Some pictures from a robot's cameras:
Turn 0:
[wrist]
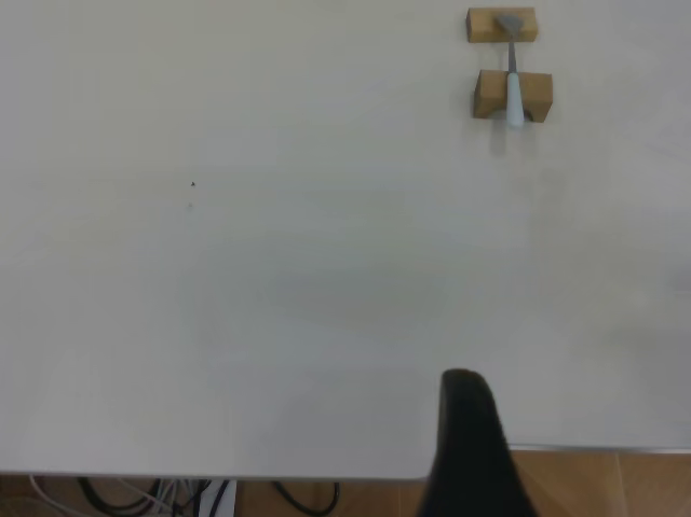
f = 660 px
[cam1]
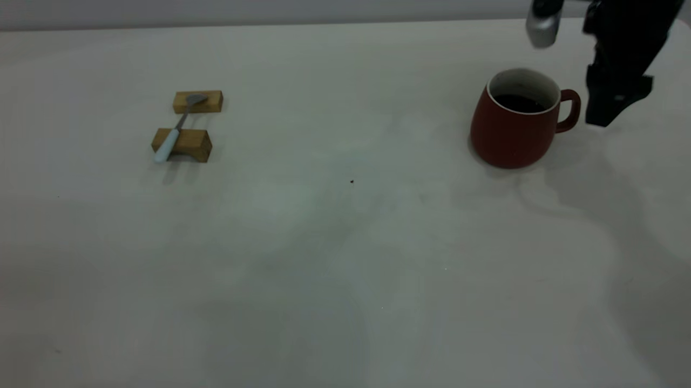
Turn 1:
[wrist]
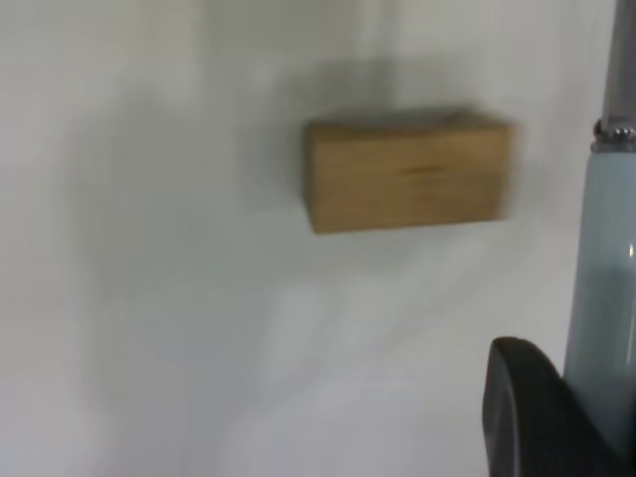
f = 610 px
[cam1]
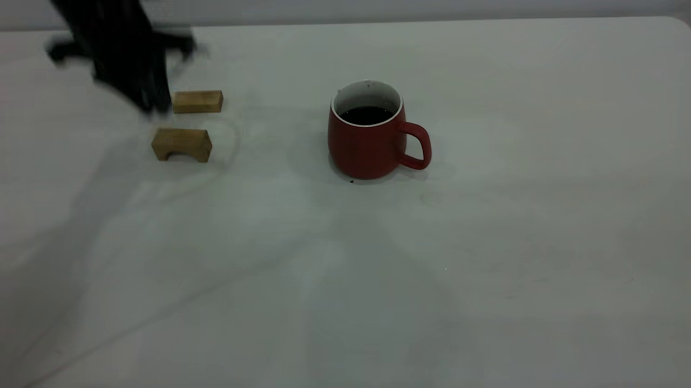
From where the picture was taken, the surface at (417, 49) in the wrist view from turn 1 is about 7.7 inches away.
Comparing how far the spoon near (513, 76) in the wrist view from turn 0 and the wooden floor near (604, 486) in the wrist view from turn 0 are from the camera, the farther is the wooden floor.
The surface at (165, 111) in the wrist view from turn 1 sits 7.6 inches from the camera.
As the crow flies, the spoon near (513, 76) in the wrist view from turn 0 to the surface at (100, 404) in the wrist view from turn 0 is 16.1 inches.
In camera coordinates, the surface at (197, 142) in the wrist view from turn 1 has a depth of 7.8 inches.
